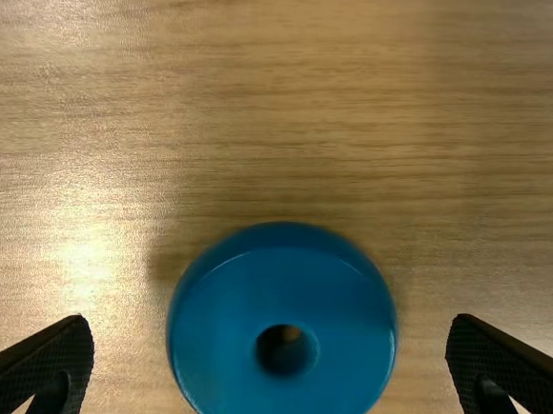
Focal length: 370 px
viewer distance to the surface at column 116, row 376 ... 12.5 cm
est. distance the surface at column 116, row 376 to the surface at column 4, row 58 ... 10.6 cm
relative depth the surface at column 202, row 373 wrt the surface at column 546, row 377 ... 4.1 cm
depth to the surface at column 215, row 256 ... 10.1 cm
